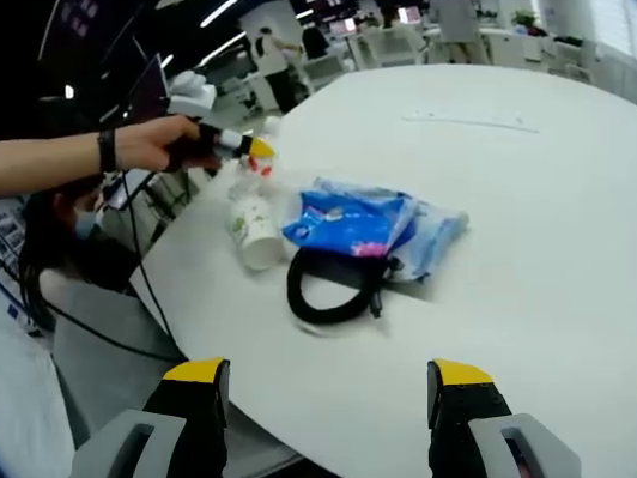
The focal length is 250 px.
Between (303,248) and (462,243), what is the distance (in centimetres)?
18.0

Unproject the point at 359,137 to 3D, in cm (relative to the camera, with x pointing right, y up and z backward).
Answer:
(8.6, 21.3, -49.7)

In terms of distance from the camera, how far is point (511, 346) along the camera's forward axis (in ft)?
0.521

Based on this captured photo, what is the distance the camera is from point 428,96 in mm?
549

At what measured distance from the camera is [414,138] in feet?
1.395

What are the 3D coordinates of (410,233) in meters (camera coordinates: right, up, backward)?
(0.103, 0.007, -0.273)

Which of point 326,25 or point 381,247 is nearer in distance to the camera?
point 381,247

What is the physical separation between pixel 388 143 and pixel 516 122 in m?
0.285

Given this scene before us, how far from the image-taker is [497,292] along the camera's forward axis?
197 millimetres

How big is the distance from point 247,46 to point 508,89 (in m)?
5.014

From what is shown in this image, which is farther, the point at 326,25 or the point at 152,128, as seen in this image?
the point at 326,25

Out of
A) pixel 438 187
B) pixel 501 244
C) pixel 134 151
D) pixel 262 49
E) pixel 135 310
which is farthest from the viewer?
pixel 262 49

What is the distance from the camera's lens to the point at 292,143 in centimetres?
60.2

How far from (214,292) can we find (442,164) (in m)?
0.391

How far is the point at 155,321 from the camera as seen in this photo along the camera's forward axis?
0.377 meters

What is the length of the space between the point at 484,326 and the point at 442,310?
0.146 feet

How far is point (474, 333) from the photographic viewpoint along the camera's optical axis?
18.3 centimetres

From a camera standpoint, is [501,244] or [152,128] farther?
[152,128]

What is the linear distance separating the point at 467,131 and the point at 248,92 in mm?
4217

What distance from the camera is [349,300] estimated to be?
0.256m

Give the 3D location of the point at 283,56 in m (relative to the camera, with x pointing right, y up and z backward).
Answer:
(-0.453, 2.317, -2.608)

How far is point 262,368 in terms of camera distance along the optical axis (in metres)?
0.237

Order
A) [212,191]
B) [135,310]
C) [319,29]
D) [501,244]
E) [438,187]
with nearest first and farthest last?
[501,244] → [438,187] → [135,310] → [212,191] → [319,29]
